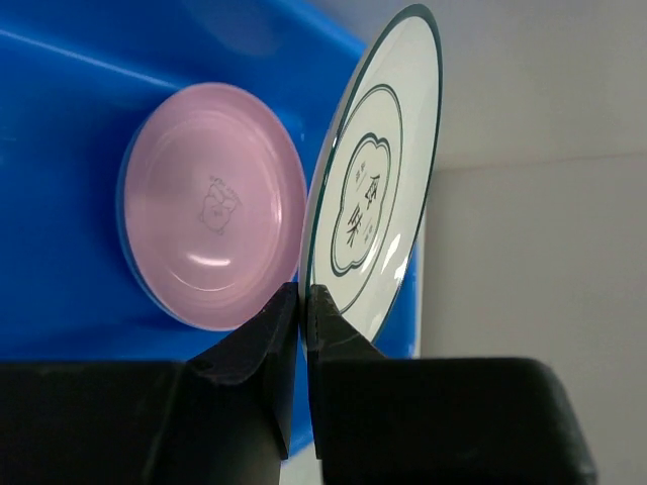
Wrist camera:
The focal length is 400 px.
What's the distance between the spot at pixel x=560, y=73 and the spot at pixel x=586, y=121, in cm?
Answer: 16.3 cm
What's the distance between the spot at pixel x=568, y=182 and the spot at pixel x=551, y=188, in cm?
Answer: 2.8 cm
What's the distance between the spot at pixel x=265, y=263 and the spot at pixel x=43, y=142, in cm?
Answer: 19.0 cm
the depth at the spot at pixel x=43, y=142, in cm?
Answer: 23.9 cm
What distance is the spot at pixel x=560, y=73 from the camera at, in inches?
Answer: 15.4 in
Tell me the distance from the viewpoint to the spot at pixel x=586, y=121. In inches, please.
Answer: 20.2 in
